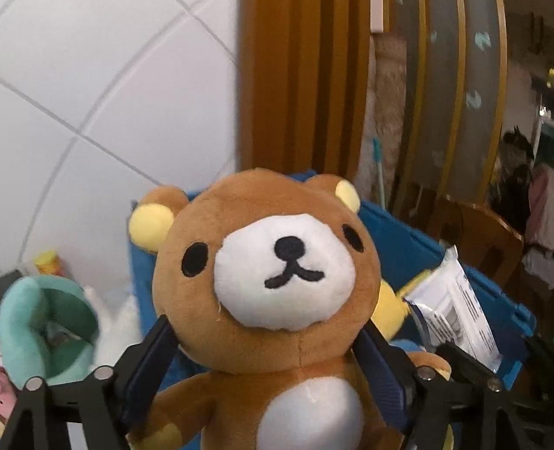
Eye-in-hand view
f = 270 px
From this vantage point, how far off is the surface at 329,248? -> 8.5 cm.
How far off is the surface at 69,184 from whoever took this picture? -> 47.6 cm.
How far is the surface at 281,410 from me, looking through this camera? -> 7.8 cm.
What's the range from the camera to the surface at 394,141? -> 102.7 cm.
Please estimate how far the surface at 394,141 lies from the surface at 329,248. -> 112.6 cm.
